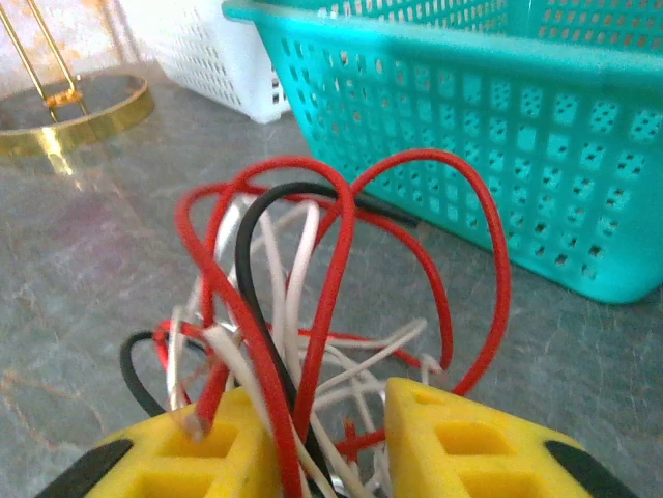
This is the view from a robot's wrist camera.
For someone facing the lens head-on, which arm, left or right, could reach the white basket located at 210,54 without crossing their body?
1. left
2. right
2
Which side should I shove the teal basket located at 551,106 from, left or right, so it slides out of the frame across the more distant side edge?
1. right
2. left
1
